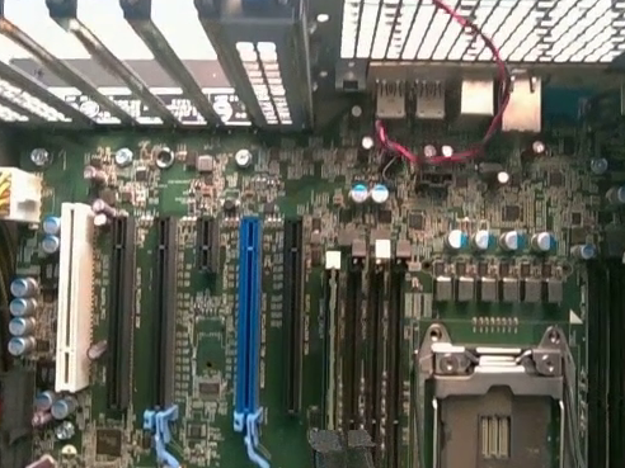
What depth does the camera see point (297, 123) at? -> About 23.3 centimeters.
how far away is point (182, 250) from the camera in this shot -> About 24.3 centimeters.
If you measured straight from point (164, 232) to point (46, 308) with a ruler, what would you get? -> About 7.0 centimeters.
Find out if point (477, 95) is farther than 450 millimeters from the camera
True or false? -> False.
